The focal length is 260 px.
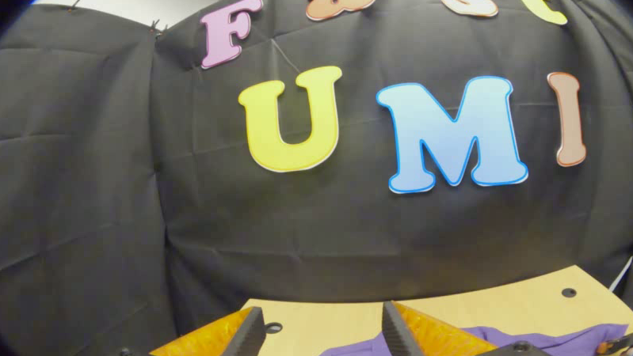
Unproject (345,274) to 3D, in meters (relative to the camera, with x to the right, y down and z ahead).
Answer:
(0.089, 0.343, 0.734)

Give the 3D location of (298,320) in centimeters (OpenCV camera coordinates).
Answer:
(-5.7, 47.2, 63.5)

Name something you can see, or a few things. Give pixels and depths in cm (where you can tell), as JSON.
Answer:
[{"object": "tabletop", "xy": [568, 293]}, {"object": "light wooden table", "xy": [514, 302], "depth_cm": 46.9}]

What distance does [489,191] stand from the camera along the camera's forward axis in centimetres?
60.5

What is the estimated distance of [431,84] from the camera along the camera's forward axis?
635 mm

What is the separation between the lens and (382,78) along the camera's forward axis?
0.686 m

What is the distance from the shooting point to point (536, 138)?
21.44 inches

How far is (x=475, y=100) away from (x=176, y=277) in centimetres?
142.0

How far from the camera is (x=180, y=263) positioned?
963mm

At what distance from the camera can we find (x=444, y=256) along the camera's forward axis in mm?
649

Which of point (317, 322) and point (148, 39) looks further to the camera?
point (148, 39)

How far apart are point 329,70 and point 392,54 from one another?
207 mm

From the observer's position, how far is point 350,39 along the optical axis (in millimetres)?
736

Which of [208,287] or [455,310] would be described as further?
[208,287]

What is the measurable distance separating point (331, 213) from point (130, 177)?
90.8 centimetres

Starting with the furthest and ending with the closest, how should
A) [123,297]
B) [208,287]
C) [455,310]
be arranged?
1. [208,287]
2. [123,297]
3. [455,310]

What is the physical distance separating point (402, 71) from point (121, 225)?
1211mm

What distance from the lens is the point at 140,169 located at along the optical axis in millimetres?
984
